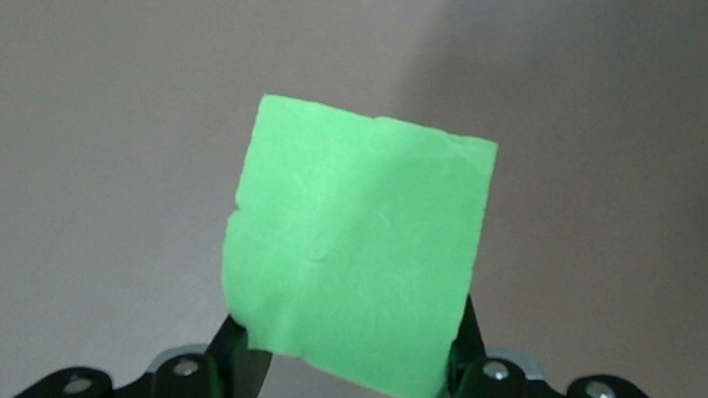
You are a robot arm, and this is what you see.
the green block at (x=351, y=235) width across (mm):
57
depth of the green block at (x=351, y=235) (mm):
130
